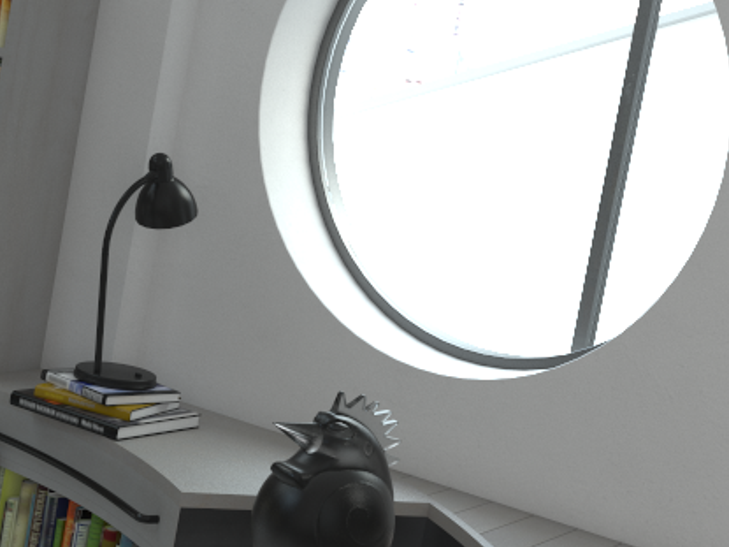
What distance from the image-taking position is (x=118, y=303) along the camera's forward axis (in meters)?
4.80

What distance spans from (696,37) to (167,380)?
37354 mm

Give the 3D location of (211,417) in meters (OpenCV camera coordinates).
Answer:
(-0.45, 0.43, 4.70)

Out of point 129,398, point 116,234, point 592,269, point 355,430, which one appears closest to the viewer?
point 355,430

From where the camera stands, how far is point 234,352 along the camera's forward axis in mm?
4744

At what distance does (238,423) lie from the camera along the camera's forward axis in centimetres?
469

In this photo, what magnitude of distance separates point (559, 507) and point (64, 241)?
1.78 meters

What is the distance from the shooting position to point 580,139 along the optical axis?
24.4m

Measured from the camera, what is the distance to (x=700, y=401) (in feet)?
13.1

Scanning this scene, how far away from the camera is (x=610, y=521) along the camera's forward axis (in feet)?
13.5

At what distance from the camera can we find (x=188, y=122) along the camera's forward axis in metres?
4.82

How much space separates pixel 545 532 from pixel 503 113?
68.6ft

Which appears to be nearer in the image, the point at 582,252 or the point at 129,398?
the point at 129,398

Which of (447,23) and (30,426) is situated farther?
(447,23)

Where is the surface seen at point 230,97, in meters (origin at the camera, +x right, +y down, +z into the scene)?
(-0.40, -0.53, 4.74)

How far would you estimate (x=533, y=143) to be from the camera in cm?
2455

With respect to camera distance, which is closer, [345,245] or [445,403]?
[445,403]

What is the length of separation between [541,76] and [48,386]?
20694 millimetres

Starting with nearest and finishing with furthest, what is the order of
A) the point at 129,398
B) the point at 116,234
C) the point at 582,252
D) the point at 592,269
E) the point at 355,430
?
the point at 355,430 < the point at 129,398 < the point at 116,234 < the point at 592,269 < the point at 582,252

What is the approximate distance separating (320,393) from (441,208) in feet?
66.9

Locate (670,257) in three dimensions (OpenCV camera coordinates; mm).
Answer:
(8077, -418, 40704)

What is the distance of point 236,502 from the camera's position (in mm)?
3930

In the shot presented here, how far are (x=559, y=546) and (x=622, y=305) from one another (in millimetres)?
37536
